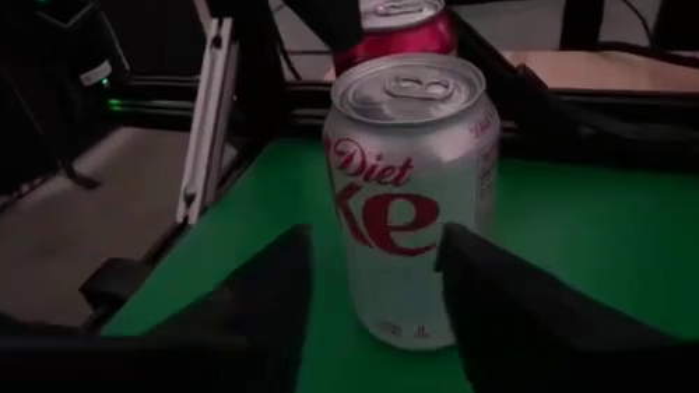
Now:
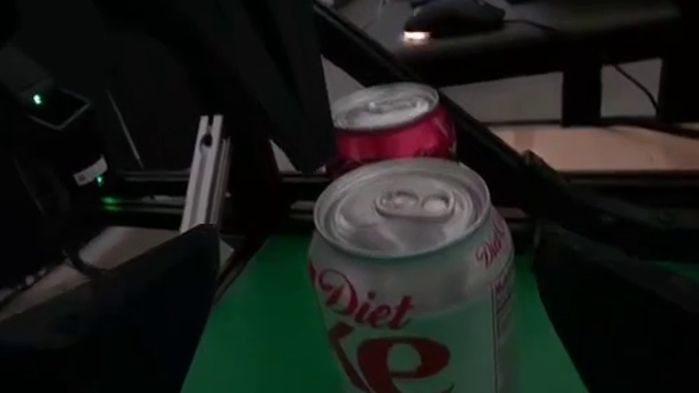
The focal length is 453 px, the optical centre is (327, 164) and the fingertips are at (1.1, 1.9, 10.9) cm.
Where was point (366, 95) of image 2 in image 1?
out of view
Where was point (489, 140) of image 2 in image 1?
[487, 51]
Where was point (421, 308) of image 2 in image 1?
[419, 168]
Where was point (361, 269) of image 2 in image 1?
[372, 137]
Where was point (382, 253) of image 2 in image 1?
[391, 122]
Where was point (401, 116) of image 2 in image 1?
[409, 19]
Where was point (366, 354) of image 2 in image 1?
[371, 208]
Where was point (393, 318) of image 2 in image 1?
[396, 176]
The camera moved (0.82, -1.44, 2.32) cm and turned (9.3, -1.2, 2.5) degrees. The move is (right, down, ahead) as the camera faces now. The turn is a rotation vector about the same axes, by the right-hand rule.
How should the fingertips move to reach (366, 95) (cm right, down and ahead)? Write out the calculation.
Match in image 1: out of view, so can't triangulate
Depth by eye ≈ 23.1 cm
Right of the camera = (x - centre x) × depth / focal length = (366 - 327) × 23.1 / 453 = 2.0 cm
Down from the camera = (y - centre y) × depth / focal length = (95 - 164) × 23.1 / 453 = -3.5 cm
From the fingertips = (right, down, depth) - fingertips = (2.0, -3.5, 23.1) - (1.1, 1.9, 10.9) = (0.9, -5.4, 12.2) cm
Between the fingers? no
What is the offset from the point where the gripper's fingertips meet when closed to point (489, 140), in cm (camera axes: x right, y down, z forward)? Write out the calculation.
Match in image 1: (487, 51)
Lens distortion: small
With the camera's turn undone = (487, 51) rotated by (-9.3, 1.2, -2.5) degrees = (490, 119)
Shift in y = 119 - 140 = -21 px
Pixels from centre = 119 - 164 = -45 px
Depth = (focal length × move down - pixels from centre × move ahead) / shift = (453 × (-1.44) - (-45) × 2.32) / (-21) = (-652.32 - (-104.4)) / (-21) = -547.92 / (-21) = 26.1 cm
Right of the camera = (x - centre x) × depth / focal length = (489 - 327) × 26.1 / 453 = 9.3 cm
Down from the camera = (y - centre y) × depth / focal length = (140 - 164) × 26.1 / 453 = -1.4 cm
From the fingertips = (right, down, depth) - fingertips = (9.3, -1.4, 26.1) - (1.1, 1.9, 10.9) = (8.2, -3.3, 15.2) cm
Between the fingers? no
